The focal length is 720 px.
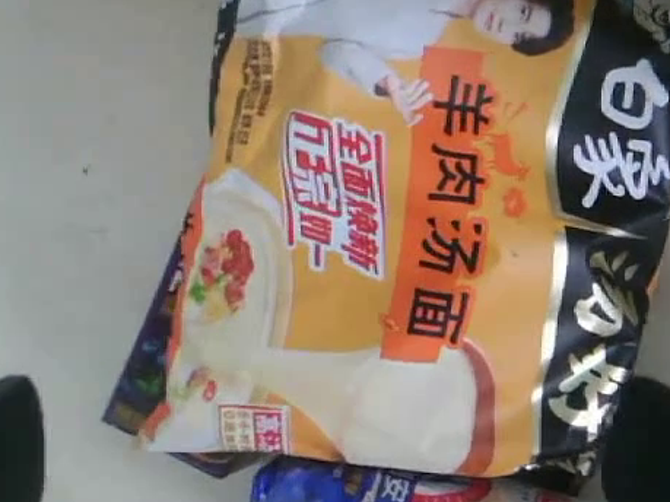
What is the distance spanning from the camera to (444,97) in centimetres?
18.2

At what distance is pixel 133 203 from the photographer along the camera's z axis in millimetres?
291

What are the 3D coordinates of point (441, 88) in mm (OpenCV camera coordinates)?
(27, -41, 182)

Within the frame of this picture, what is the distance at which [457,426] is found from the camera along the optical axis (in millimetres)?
176

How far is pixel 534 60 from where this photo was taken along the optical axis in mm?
182

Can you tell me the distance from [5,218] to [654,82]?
0.838ft

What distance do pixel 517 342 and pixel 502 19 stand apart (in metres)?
0.082

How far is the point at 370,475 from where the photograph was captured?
20.1 centimetres

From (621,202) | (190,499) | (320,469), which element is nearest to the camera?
(621,202)

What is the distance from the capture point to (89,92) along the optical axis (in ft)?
1.003

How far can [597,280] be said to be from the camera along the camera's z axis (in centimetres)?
17.3

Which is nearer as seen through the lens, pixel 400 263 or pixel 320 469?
pixel 400 263

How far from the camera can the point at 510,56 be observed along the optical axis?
183 millimetres

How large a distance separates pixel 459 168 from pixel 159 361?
0.121 m

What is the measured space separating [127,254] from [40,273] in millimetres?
41

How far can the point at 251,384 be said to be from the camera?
189 mm

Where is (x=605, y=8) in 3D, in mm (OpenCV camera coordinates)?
(70, -63, 186)

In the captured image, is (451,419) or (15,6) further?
(15,6)

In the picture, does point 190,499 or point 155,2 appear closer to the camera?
point 190,499

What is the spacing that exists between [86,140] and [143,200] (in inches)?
1.56

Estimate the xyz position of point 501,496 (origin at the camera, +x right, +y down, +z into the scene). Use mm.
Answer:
(44, 64, 192)

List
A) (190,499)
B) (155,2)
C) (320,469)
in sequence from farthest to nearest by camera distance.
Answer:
(155,2) > (190,499) > (320,469)

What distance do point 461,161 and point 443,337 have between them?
4.4cm
